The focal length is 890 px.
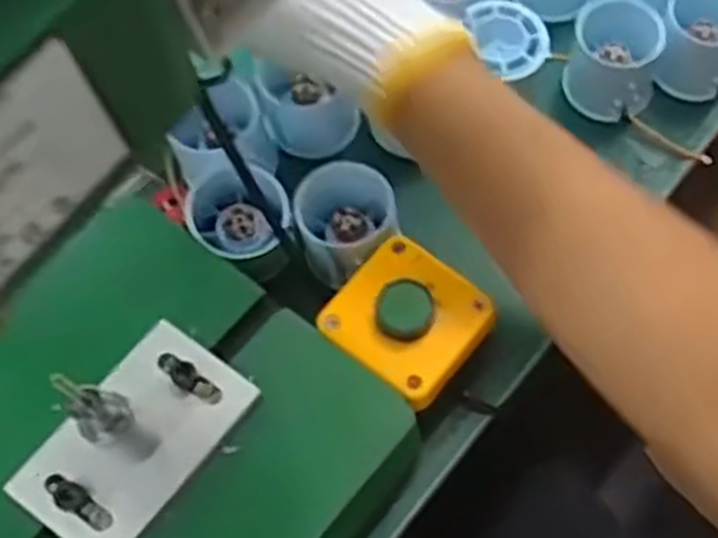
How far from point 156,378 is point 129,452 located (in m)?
0.035

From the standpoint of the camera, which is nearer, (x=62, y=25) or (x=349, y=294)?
(x=62, y=25)

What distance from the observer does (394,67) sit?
38.2 cm

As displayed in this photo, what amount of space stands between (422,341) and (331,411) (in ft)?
0.186

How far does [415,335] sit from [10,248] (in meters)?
0.278

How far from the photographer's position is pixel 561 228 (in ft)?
1.289

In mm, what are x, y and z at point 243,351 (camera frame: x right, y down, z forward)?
(-52, 39, 427)

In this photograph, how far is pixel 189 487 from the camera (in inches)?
15.91

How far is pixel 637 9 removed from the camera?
52.4 centimetres

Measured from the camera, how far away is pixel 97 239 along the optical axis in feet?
1.607

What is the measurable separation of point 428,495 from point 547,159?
191 millimetres

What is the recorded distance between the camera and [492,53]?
52.0 centimetres

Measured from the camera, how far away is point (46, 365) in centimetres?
47.0

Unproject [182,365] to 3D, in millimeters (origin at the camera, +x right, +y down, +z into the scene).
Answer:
(-78, 44, 415)

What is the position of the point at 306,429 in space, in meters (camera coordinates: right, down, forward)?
(-0.023, 0.074, 0.411)

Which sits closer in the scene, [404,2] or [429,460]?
[404,2]

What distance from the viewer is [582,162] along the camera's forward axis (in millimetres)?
388

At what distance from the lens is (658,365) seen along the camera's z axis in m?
0.390

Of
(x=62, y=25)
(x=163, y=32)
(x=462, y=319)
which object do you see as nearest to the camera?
(x=62, y=25)

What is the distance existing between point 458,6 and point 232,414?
27.5 cm

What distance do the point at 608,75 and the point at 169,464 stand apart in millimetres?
330

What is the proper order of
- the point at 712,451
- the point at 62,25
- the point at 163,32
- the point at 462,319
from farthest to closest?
the point at 462,319, the point at 712,451, the point at 163,32, the point at 62,25

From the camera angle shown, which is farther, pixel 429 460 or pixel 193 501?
pixel 429 460
